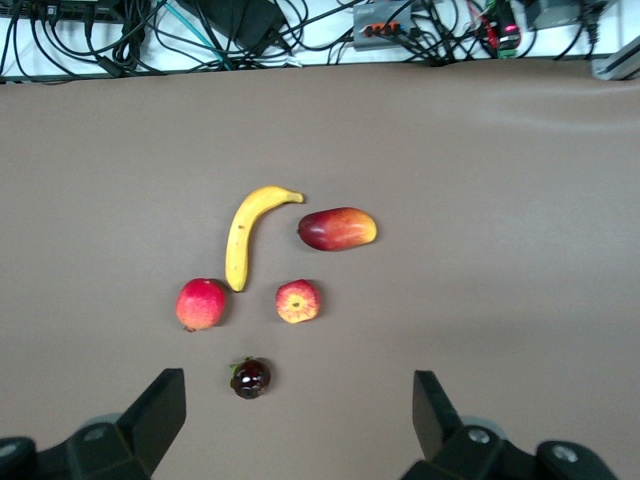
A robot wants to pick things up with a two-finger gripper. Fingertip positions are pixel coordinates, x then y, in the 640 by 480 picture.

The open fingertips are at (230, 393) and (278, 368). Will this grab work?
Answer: Yes

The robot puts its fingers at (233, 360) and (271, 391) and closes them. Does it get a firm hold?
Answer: Yes

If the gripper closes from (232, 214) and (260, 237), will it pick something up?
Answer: Yes

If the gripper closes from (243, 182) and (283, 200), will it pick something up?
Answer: No

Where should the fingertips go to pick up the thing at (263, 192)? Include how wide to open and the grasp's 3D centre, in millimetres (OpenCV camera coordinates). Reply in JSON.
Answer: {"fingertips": [[225, 224], [265, 231]], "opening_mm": 69, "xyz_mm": [-129, -27, 648]}

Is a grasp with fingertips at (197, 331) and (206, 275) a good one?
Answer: Yes

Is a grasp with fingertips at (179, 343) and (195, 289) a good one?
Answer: No

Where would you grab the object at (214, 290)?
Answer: [[194, 276], [211, 329]]

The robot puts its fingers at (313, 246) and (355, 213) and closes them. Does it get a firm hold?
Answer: No

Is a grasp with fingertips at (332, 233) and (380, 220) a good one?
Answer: No

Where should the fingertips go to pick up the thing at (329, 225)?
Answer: [[332, 204], [342, 255]]

